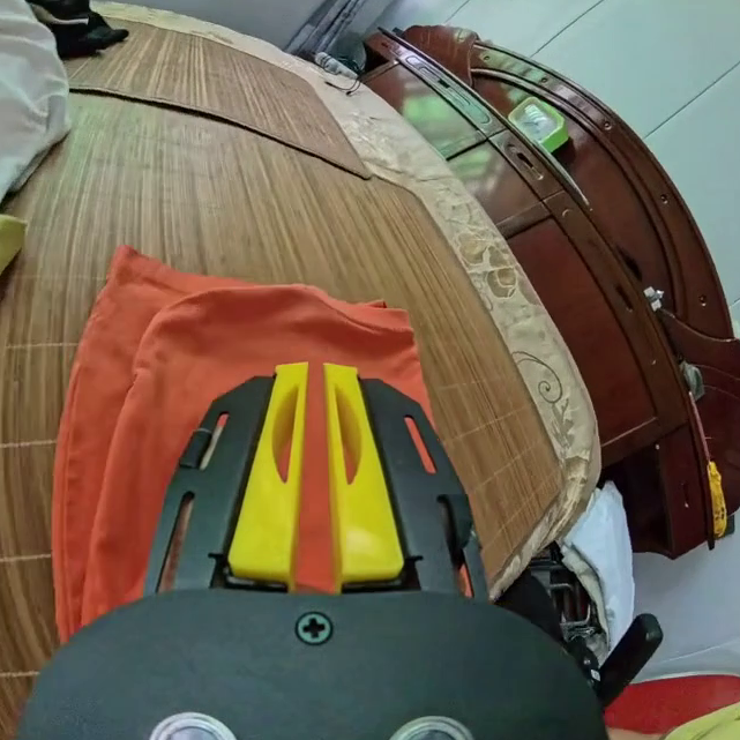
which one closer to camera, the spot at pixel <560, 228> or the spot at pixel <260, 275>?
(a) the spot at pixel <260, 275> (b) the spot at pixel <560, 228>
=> a
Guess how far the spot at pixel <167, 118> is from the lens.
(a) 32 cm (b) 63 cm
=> a
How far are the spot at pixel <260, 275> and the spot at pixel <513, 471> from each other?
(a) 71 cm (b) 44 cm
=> b
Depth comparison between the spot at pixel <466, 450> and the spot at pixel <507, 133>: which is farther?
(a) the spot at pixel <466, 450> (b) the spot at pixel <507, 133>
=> b
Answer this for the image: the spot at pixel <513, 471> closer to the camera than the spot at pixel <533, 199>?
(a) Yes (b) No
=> a
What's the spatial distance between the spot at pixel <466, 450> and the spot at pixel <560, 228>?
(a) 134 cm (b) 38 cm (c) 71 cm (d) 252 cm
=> c
